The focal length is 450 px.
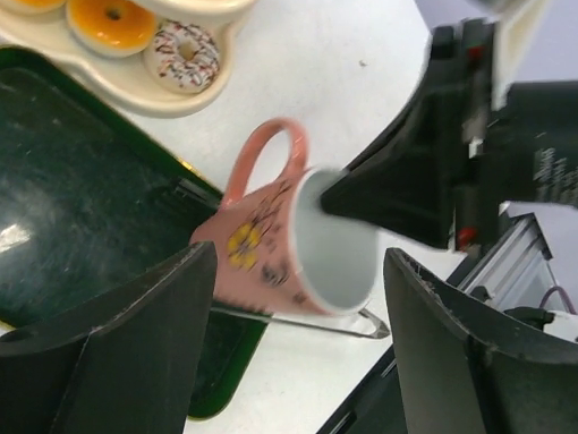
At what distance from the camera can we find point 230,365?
1.374 feet

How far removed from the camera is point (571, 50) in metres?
0.604

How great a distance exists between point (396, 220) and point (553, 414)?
0.631ft

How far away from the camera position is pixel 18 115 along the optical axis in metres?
0.358

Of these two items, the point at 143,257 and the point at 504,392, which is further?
the point at 143,257

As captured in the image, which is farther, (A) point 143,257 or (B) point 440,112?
(A) point 143,257

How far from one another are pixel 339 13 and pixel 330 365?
17.45 inches

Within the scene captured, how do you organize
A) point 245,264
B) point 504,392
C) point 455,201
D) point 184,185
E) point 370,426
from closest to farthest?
point 504,392 → point 455,201 → point 245,264 → point 184,185 → point 370,426

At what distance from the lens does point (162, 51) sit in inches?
15.68

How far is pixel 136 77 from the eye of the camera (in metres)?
0.410

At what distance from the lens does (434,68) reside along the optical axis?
6.99 inches

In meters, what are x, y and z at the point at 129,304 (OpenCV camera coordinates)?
(-0.033, 0.018, 0.094)

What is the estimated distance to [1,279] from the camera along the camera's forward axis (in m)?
0.337

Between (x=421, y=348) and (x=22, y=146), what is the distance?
0.362 metres

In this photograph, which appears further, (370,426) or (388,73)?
(388,73)

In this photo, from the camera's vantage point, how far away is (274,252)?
8.54 inches

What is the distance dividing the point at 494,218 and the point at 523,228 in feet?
2.080

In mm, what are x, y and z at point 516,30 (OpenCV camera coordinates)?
(80, -66, 149)

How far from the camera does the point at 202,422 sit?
40.4 centimetres

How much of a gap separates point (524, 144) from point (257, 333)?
1.032ft

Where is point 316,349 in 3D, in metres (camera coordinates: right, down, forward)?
(0.030, 0.142, 0.482)

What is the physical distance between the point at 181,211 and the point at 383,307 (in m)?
0.273

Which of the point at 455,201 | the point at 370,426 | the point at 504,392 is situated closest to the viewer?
the point at 504,392
